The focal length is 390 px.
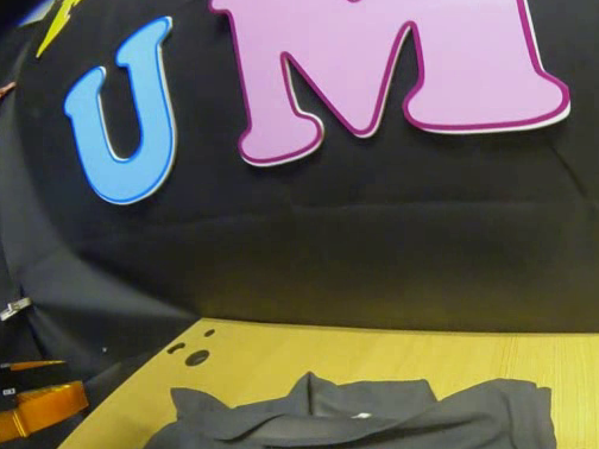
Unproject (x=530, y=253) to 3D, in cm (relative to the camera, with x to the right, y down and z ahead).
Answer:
(24.7, 3.0, 35.6)

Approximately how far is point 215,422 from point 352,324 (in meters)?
0.27

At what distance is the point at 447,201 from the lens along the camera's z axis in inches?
14.70

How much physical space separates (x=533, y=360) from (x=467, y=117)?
0.34m

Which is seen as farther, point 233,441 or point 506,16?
point 233,441

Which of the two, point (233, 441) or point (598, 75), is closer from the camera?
point (598, 75)

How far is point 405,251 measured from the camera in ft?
1.44

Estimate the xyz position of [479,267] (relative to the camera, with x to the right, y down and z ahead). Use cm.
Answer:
(20.6, 5.4, 40.1)

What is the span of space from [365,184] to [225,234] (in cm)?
24.7

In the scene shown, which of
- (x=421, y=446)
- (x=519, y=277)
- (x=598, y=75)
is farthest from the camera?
(x=519, y=277)

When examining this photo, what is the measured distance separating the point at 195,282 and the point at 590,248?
634 millimetres

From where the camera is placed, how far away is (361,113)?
14.41 inches

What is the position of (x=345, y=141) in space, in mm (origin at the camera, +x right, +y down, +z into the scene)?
(42, -97, 393)

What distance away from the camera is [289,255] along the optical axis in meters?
0.54

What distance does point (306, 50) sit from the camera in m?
0.36

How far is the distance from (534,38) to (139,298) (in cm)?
87.5

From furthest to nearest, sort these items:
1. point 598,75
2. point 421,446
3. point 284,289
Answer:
1. point 284,289
2. point 421,446
3. point 598,75

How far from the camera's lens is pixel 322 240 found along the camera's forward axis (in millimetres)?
487

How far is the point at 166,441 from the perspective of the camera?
1.421 feet

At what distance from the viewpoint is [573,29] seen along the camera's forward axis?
22.8cm

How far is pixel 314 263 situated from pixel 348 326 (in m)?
0.15

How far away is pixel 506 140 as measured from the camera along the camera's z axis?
0.31 m

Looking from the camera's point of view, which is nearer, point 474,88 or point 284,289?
point 474,88
